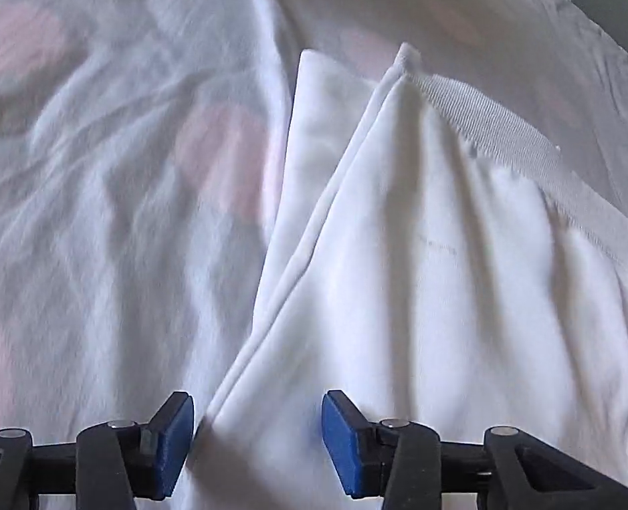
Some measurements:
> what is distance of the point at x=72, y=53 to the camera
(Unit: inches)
9.0 inches.
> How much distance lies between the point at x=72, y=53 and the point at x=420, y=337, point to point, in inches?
9.1 inches.
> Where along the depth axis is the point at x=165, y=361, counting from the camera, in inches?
7.0 inches.
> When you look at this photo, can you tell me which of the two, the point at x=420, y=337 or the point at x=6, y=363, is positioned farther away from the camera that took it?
The point at x=420, y=337.
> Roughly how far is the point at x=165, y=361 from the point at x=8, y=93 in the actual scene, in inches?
6.0 inches.
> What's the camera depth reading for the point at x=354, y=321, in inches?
8.3 inches.
